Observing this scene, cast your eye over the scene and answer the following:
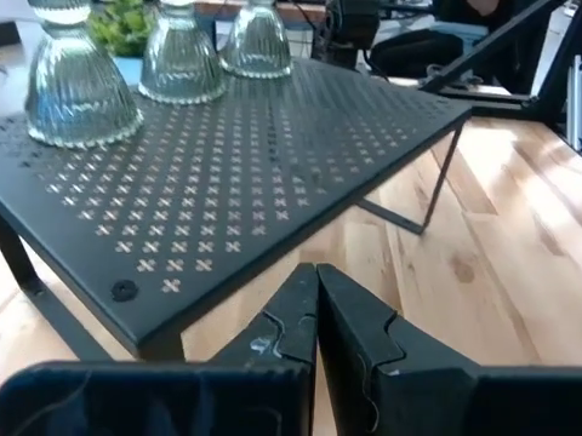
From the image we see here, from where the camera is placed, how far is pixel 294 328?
0.069 m

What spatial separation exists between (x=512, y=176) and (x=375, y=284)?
32.7cm

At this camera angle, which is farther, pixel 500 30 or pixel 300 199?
pixel 500 30

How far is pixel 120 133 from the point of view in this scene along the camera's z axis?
25.1cm

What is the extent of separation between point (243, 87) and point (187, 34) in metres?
0.067

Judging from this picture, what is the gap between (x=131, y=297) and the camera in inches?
5.81

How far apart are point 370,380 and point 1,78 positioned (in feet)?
14.903

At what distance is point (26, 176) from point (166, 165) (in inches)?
2.95

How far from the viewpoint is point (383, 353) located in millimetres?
61

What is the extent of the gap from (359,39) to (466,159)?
253 millimetres

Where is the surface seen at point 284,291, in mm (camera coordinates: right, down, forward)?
(-2, 16, 87)

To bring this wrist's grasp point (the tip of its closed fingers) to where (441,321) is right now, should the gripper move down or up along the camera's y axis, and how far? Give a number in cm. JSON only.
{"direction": "down", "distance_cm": 6.9}

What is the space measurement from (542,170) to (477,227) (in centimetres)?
22.0

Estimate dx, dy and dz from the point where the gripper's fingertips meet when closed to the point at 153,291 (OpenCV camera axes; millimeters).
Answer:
(-61, 8, 41)

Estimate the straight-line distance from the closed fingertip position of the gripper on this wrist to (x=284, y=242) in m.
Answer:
0.075

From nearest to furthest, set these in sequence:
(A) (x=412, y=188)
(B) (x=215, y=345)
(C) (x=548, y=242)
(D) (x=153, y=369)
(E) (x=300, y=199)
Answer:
(D) (x=153, y=369)
(E) (x=300, y=199)
(B) (x=215, y=345)
(C) (x=548, y=242)
(A) (x=412, y=188)

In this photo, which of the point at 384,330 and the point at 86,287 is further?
the point at 86,287

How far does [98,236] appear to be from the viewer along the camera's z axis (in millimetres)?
174

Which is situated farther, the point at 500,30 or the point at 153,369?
the point at 500,30

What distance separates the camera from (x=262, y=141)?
265mm

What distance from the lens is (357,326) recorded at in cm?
7.0

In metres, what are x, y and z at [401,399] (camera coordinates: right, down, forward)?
(0.014, 0.023, 0.049)

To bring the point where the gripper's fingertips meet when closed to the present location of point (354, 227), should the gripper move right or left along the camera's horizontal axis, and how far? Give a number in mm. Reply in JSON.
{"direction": "right", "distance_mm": 64}

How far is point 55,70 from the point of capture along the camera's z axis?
0.733 ft

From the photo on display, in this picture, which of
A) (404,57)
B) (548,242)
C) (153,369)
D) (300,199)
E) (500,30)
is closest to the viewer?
(153,369)

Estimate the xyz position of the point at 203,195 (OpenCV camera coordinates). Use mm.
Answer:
(-47, -12, 207)

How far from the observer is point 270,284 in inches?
14.30
